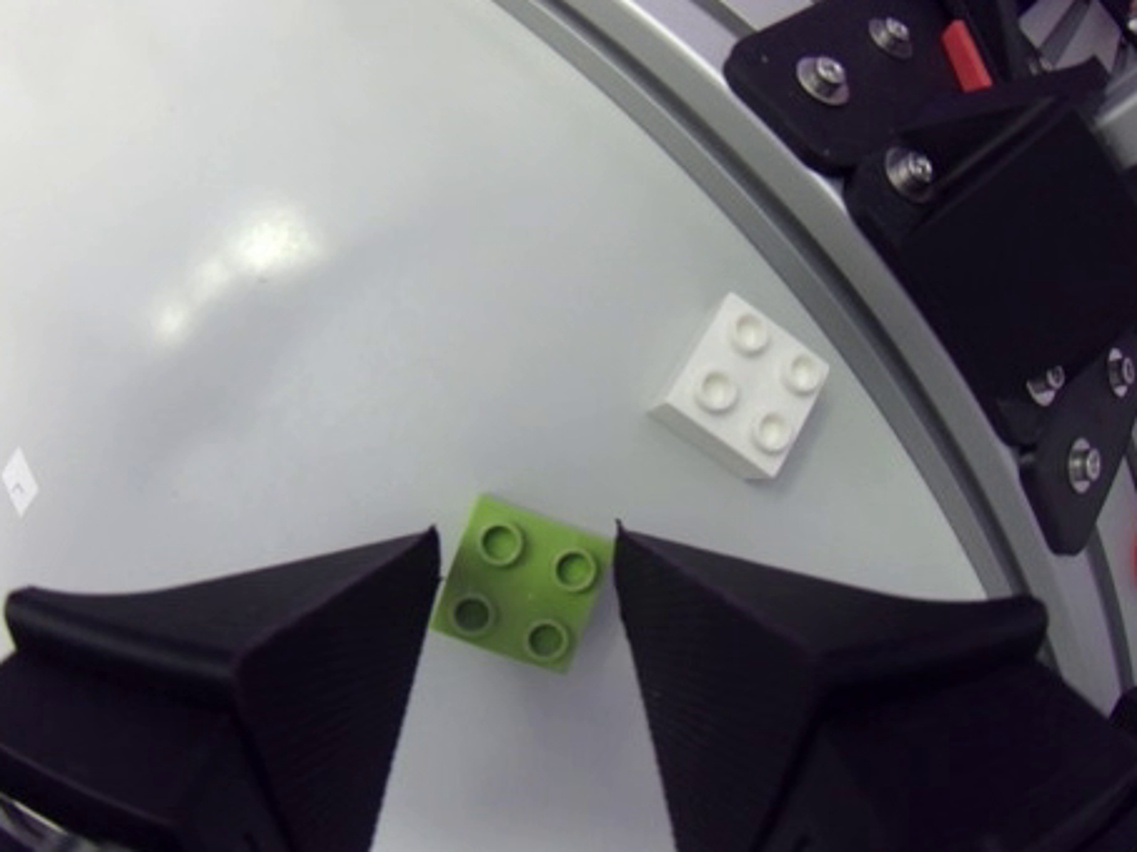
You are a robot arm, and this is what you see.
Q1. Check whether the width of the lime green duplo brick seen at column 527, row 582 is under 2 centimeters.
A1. no

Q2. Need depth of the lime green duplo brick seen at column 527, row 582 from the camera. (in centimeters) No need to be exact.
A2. approx. 12 centimeters

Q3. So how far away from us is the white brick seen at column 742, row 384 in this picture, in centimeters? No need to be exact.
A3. approx. 12 centimeters

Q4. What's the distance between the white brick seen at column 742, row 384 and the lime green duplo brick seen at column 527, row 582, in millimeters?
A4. approx. 65 millimeters

